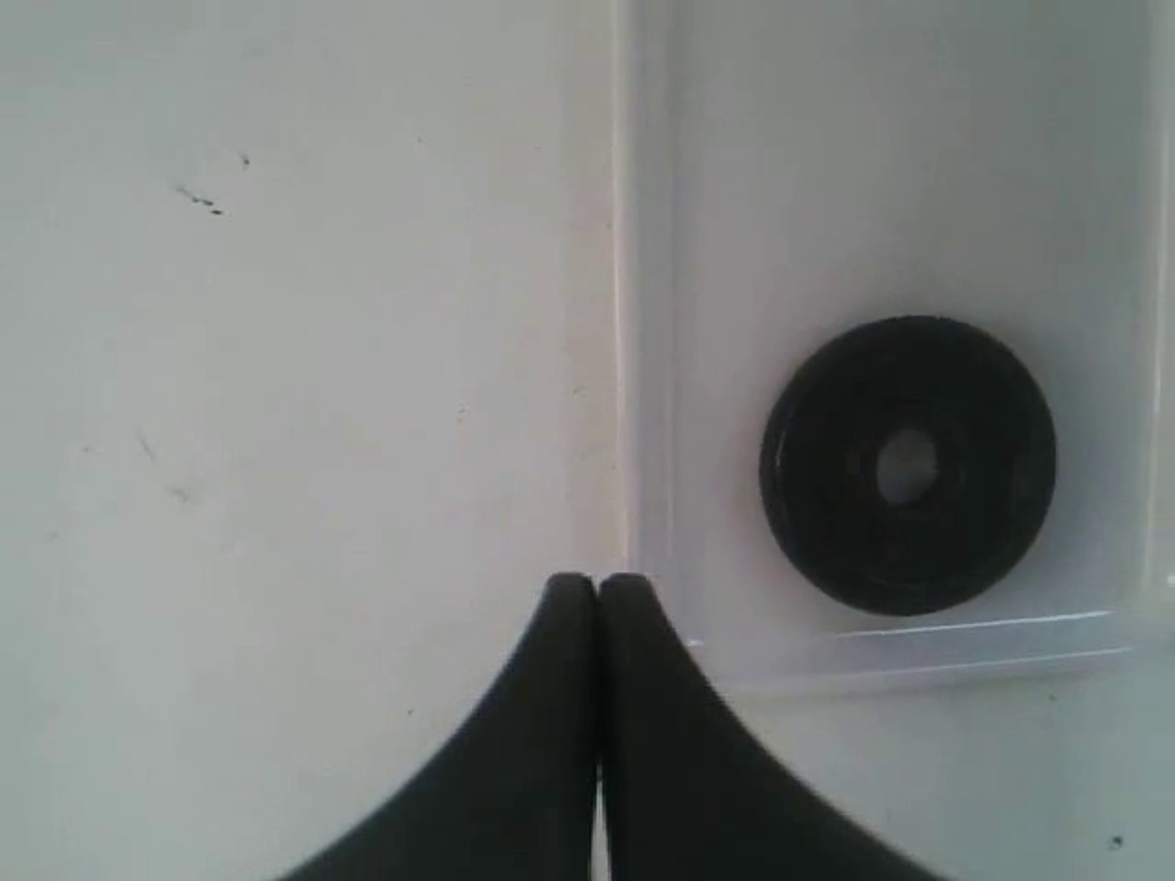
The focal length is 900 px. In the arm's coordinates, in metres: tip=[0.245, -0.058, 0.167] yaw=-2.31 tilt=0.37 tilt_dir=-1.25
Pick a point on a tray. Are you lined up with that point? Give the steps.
Tray: at (636, 368)
Where the gripper would land: (494, 486)
Error right in the picture ~ 0.043 m
Error up in the picture ~ 0.036 m
Picture right, in the arm's axes = (cos(yaw), sin(yaw)) = (cos(-2.31), sin(-2.31)) = (-0.674, -0.739)
Picture up, in the arm's axes = (-sin(yaw), cos(yaw)) = (0.739, -0.674)
Move = error right * picture right + error up * picture up = 0.043 * (-0.674, -0.739) + 0.036 * (0.739, -0.674) = (-0.002, -0.056) m
Target = tip + move = (0.245, -0.058) + (-0.002, -0.056) = (0.243, -0.114) m
Distance to move = sqrt((-0.002)**2 + (-0.056)**2) = 0.056 m
Lined up (within 0.02 m)? 0.056 >= 0.02, so no
